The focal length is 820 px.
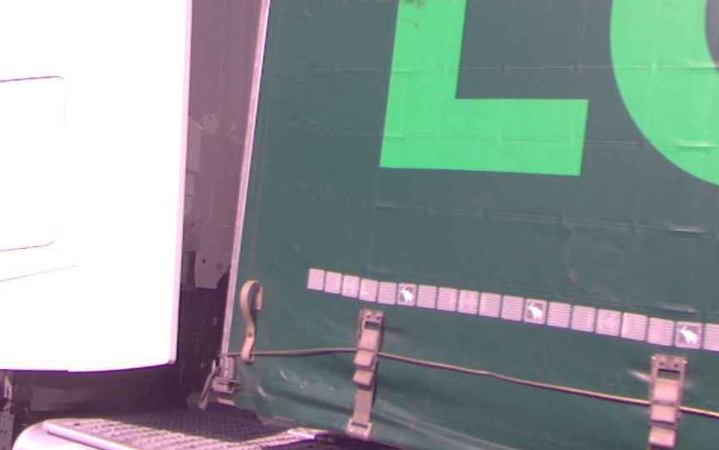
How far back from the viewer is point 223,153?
3090 mm

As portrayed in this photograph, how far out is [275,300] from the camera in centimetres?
215

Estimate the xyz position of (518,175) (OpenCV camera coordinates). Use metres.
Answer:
(0.36, -0.11, 1.90)

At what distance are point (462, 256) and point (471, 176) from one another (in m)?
0.18

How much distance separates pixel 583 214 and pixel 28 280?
6.07 ft

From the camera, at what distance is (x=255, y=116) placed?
326 centimetres

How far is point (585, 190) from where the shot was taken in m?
1.85

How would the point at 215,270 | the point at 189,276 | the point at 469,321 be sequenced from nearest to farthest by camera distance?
the point at 469,321 < the point at 189,276 < the point at 215,270

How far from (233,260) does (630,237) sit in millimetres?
1746

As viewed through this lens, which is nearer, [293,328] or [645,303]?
[645,303]

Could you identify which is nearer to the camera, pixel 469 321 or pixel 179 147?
pixel 469 321

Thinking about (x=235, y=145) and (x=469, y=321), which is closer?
(x=469, y=321)

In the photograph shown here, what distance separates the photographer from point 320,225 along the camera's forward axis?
83.5 inches

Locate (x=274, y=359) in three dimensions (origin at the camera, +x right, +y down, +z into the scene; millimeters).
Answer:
(-225, 337, 2124)

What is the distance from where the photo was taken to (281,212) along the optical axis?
7.24ft

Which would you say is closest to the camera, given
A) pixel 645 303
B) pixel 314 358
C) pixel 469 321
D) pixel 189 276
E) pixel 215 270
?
pixel 645 303

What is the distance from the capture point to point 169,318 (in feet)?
7.86

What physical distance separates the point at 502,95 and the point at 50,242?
1579 millimetres

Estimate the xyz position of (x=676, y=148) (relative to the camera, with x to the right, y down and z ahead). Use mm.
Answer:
(651, -151, 1730)

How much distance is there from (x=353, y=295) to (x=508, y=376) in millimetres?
418

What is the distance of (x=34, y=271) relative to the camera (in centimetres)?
271

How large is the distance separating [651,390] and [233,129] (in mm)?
1907

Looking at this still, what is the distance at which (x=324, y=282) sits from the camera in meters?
2.12
